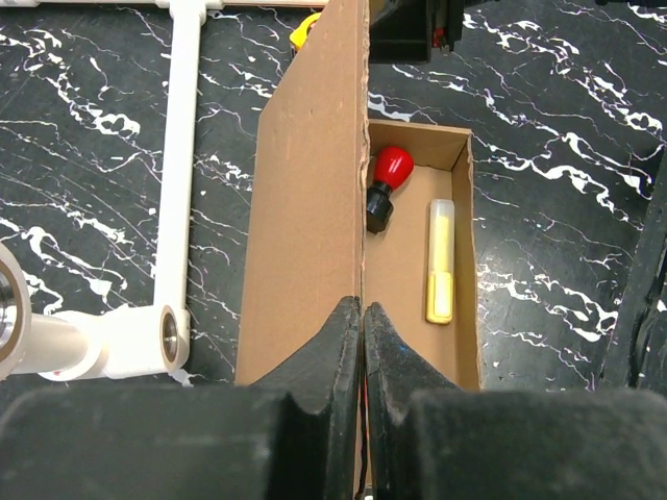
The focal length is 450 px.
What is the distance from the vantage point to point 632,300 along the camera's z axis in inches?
16.73

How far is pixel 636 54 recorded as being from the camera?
0.50m

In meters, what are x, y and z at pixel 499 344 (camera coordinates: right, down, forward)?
(0.155, 0.088, 0.408)

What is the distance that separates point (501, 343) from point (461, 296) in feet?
0.23

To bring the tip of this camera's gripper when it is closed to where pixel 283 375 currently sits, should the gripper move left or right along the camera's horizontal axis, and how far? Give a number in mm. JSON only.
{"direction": "left", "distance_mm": 18}

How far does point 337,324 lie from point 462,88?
0.43m

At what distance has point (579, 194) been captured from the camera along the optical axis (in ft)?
1.48

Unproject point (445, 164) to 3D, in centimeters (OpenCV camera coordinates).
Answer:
(10.9, -8.4, 43.3)

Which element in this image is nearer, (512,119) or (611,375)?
(611,375)

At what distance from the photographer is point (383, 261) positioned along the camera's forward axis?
0.41 metres

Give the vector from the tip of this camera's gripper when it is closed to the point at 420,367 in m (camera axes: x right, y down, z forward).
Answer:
(0.008, 0.004, -0.062)

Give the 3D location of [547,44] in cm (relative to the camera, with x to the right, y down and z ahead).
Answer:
(24.6, -23.7, 49.9)

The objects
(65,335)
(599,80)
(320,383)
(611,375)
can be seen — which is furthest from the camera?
(599,80)

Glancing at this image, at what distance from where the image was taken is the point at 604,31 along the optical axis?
0.51 m

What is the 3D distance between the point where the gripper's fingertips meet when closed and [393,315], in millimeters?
256

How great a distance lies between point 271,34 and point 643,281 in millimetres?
465

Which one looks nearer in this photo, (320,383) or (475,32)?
(320,383)

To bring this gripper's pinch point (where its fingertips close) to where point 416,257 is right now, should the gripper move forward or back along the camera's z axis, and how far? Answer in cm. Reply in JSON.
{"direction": "forward", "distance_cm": 26.3}

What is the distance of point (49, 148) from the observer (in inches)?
17.51

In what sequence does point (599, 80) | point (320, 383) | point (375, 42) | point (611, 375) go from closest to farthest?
1. point (320, 383)
2. point (375, 42)
3. point (611, 375)
4. point (599, 80)

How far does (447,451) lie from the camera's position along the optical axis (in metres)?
0.03

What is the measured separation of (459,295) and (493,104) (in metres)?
0.22

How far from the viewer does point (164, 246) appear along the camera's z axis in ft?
1.30

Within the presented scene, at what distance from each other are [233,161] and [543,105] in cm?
33.5

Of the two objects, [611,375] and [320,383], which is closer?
[320,383]

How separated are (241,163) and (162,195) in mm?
80

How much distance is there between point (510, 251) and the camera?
432 millimetres
